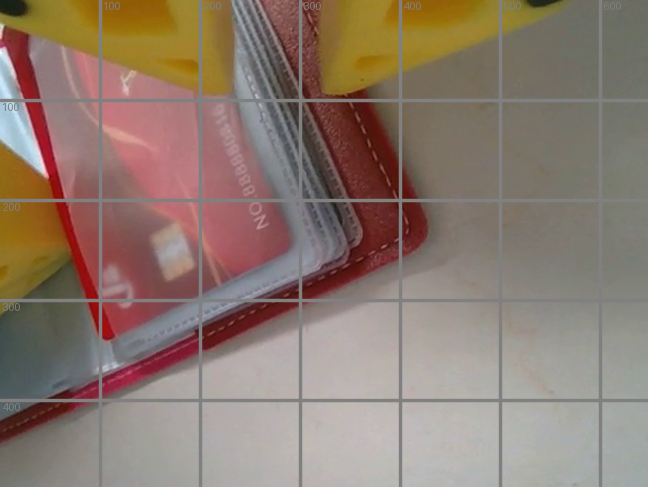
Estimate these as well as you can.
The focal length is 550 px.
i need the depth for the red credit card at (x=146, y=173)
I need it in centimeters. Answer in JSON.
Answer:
{"result_cm": 11.7}
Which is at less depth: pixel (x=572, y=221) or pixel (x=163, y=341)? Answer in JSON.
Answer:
{"result": "pixel (x=572, y=221)"}
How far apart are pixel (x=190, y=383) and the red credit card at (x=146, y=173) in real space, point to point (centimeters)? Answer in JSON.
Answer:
{"result_cm": 5.0}
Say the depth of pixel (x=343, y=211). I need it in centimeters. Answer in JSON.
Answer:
{"result_cm": 11.2}
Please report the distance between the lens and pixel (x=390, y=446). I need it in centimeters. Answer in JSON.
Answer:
{"result_cm": 11.1}
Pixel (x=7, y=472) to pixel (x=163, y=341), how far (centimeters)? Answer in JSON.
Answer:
{"result_cm": 7.2}
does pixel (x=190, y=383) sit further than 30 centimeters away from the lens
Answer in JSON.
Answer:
{"result": false}
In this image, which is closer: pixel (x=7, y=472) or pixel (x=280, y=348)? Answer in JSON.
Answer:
{"result": "pixel (x=280, y=348)"}
